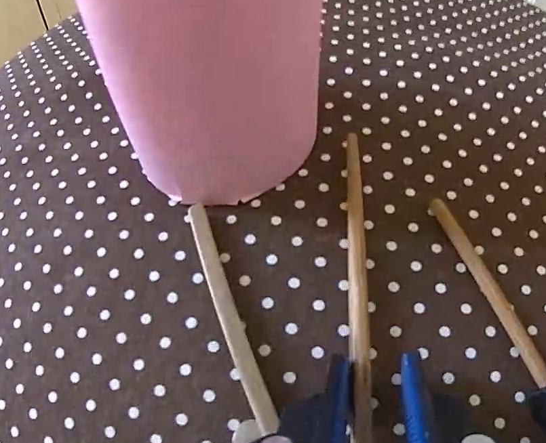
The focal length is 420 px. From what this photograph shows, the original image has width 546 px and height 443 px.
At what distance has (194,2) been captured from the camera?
0.304ft

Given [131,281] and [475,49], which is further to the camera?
[475,49]

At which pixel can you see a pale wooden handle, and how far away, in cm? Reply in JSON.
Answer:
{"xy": [226, 303], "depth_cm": 13.6}

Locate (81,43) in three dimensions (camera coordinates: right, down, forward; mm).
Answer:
(-136, -121, 245)

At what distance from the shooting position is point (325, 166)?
0.17m

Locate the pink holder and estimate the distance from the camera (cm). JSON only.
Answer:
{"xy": [206, 46], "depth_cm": 10.5}

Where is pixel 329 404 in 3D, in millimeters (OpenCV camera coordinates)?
(12, 43, 91)

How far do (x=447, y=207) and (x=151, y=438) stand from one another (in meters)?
0.14

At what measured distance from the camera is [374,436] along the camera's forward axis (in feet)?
0.37

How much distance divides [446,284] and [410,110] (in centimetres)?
9.0

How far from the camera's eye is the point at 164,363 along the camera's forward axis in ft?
0.43

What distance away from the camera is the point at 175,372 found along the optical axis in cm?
12.9

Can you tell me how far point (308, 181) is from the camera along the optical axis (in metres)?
0.17

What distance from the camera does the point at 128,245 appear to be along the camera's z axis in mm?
156

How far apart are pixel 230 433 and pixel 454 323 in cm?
8.3

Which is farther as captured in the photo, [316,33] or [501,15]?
[501,15]

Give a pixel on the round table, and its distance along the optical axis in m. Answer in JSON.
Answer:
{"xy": [504, 93], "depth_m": 0.189}

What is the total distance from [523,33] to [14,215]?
1.052 ft

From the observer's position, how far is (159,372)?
12.9 cm
